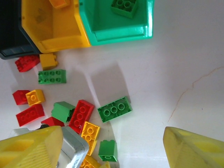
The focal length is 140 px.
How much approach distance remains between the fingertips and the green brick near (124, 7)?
24.4 cm

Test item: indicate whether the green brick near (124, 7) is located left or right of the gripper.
Right

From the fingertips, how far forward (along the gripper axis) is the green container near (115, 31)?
19.9 cm

